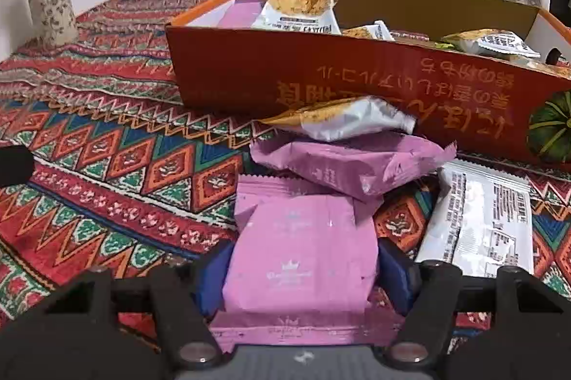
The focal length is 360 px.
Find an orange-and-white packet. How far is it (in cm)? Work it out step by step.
Location: (348, 117)
Edge pixels: (273, 127), (405, 113)
Span in pixels = sqrt((405 - 273)**2 + (127 - 113)**2) = 133 px
Physical span ~ 7.1 cm
Depth = focal length * physical span / span in pixels = 360 * 7.1 / 133 = 19.2 cm
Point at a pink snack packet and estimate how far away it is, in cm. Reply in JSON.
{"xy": [300, 243], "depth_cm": 13.0}
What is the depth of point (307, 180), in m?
0.180
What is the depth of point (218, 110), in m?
0.272
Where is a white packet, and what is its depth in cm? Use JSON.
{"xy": [479, 224], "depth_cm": 16.7}
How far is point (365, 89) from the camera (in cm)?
22.1
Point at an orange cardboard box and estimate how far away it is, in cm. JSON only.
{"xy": [353, 83], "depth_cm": 22.1}
